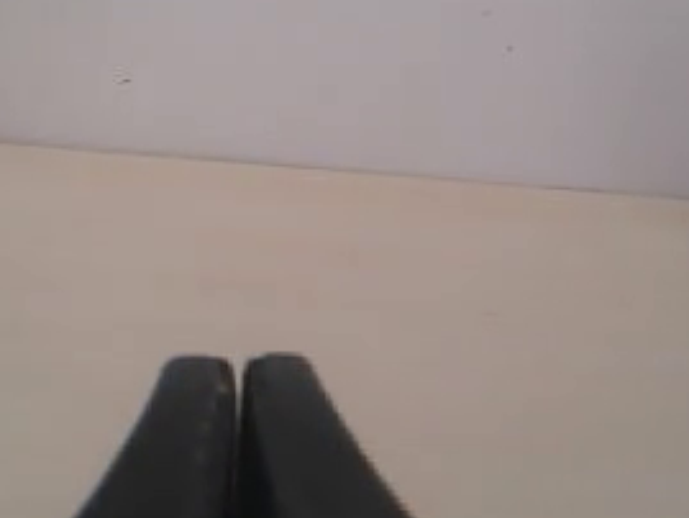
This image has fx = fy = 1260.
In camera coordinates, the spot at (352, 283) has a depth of 617 mm.
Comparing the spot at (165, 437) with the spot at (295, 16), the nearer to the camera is the spot at (165, 437).
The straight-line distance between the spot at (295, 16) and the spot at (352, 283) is 159 mm.
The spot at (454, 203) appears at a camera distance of 702 mm.
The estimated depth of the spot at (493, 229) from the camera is 682 mm.
